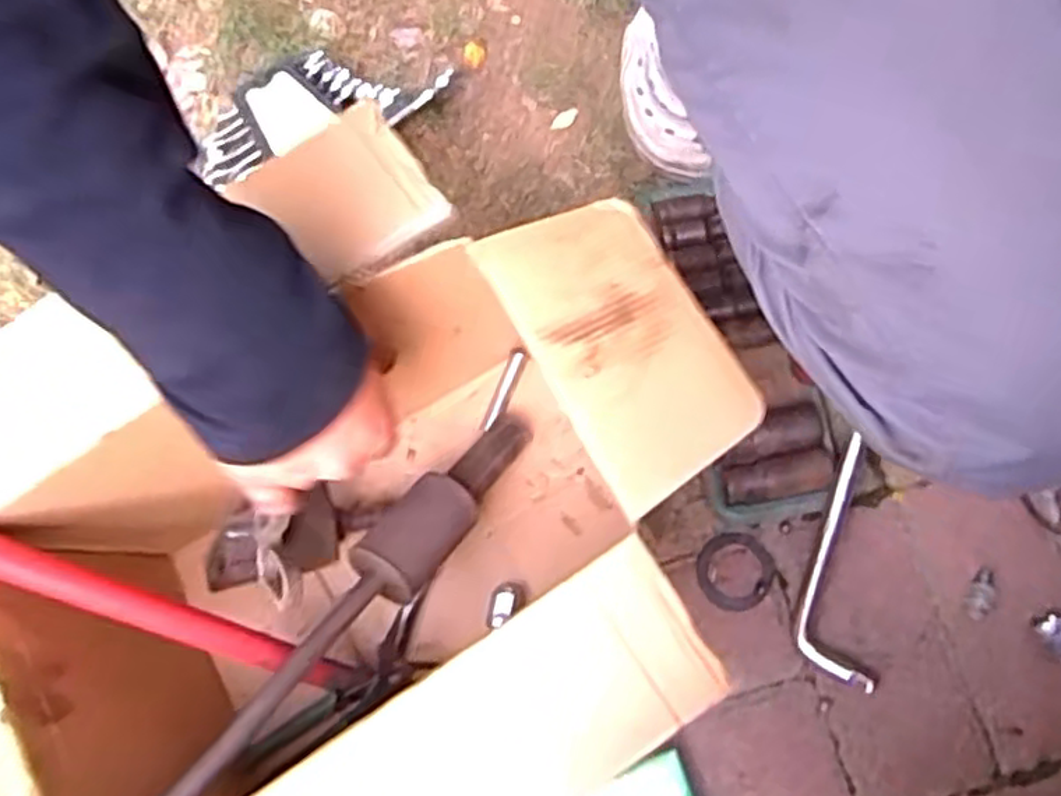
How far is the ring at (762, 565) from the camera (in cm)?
60.4
